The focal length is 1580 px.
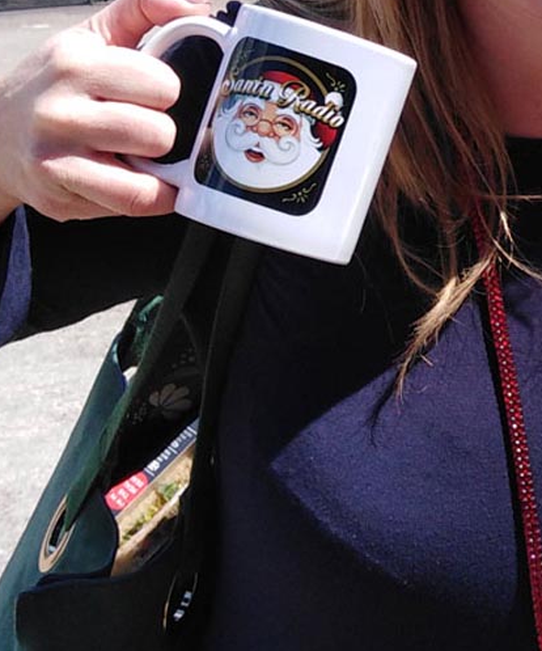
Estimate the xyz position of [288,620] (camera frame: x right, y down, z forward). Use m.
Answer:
(0.01, 0.24, 1.28)

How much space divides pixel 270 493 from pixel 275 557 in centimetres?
5

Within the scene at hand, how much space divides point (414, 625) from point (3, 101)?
53cm

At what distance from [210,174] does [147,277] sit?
10.2 inches

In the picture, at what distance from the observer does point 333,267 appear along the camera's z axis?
1.32m

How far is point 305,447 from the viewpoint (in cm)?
127

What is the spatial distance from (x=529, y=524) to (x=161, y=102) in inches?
17.3

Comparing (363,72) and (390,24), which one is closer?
(363,72)

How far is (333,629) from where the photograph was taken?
4.16 ft

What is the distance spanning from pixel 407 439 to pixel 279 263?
18 cm

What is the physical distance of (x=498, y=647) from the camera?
1.27 m

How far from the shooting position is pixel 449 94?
144 cm

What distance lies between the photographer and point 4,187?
50.1 inches

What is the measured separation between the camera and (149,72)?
1.21m

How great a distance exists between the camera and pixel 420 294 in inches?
52.9

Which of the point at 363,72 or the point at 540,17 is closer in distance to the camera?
the point at 363,72

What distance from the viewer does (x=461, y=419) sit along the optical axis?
4.20 ft

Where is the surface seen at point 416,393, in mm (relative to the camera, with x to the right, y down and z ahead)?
(119, 55, 1289)

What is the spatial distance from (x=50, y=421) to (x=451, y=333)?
2933mm

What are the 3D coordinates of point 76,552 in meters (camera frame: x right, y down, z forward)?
(-0.15, 0.18, 1.27)

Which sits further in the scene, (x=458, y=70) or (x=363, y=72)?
(x=458, y=70)
